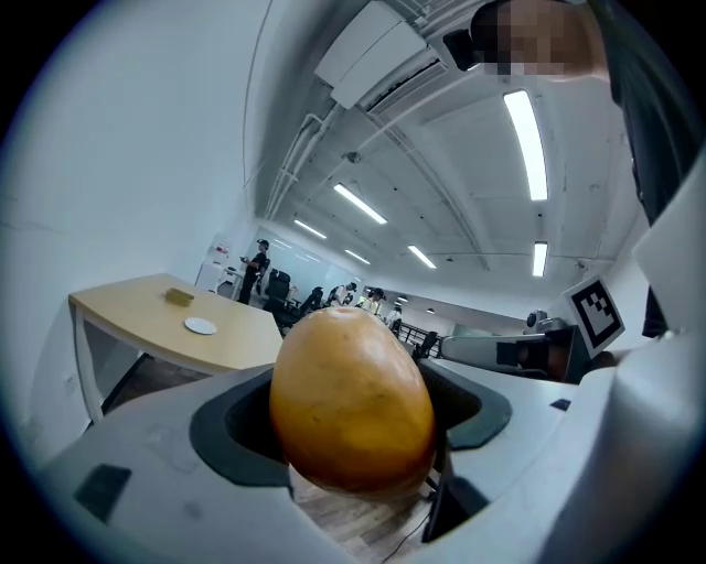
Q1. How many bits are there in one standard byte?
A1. Eight bits

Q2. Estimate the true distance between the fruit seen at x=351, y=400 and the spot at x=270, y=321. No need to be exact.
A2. 1.3 m

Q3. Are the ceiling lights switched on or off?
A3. Switched on

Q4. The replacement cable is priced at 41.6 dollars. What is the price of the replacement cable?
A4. The replacement cable is priced at 41.6 dollars.

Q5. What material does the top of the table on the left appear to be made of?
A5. Wood or wood laminate

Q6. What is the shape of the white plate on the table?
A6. The white plate is round.

